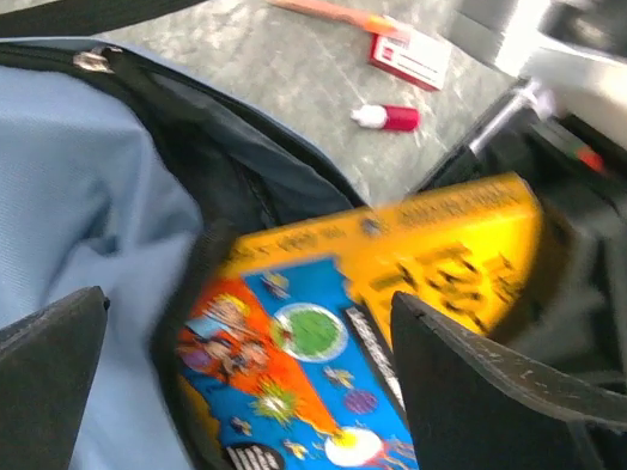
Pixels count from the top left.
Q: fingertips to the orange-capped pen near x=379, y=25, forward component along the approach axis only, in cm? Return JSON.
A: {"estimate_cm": 30.5}
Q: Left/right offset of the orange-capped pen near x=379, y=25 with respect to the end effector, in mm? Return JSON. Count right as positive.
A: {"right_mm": 90}
